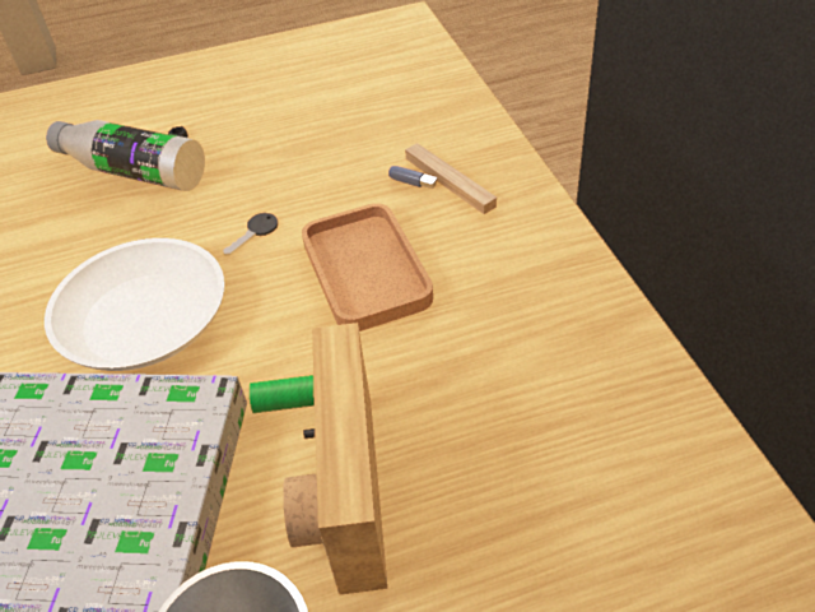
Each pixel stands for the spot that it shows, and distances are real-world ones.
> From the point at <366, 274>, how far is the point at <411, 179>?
approximately 0.12 m
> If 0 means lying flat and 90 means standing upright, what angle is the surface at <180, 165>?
approximately 89°
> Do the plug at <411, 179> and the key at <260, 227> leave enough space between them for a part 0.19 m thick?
no
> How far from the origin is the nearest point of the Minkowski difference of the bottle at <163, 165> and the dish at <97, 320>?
approximately 0.08 m
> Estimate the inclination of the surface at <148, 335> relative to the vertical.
approximately 90°
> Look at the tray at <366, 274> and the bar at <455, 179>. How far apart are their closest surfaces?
approximately 0.06 m
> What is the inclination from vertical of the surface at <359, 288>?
approximately 90°
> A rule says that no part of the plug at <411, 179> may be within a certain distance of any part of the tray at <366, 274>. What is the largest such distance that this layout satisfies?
approximately 0.04 m
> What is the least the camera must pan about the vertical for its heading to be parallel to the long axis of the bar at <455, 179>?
approximately 34°
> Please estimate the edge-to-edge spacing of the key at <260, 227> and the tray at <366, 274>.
approximately 0.03 m
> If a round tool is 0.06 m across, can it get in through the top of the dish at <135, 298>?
yes
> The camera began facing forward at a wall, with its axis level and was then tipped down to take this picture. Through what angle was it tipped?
approximately 47°
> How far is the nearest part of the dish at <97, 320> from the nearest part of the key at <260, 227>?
approximately 0.03 m
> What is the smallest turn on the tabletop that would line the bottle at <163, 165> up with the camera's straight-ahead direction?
approximately 63°
